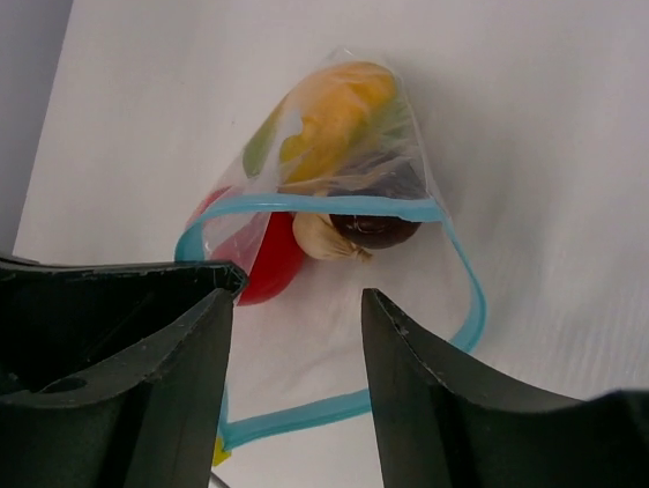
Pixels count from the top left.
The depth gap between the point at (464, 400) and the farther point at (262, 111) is 29 cm.
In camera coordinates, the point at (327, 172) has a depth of 23 cm.
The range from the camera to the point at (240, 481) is 33 cm.
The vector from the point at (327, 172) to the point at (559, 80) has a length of 13 cm.
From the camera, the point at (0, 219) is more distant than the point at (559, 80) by 38 cm.
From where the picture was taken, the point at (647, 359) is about 21 cm away.
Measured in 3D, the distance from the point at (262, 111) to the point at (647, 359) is 29 cm.
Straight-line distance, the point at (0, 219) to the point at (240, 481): 54 cm.
